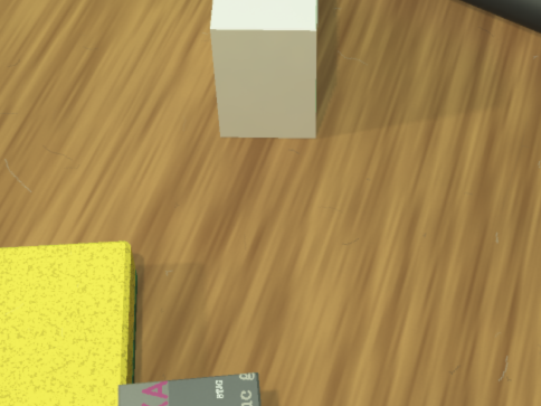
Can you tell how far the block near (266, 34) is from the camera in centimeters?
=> 44.0 cm
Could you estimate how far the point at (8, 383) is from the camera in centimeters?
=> 39.3 cm
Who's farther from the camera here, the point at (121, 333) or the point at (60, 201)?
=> The point at (60, 201)
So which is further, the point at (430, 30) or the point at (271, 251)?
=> The point at (430, 30)
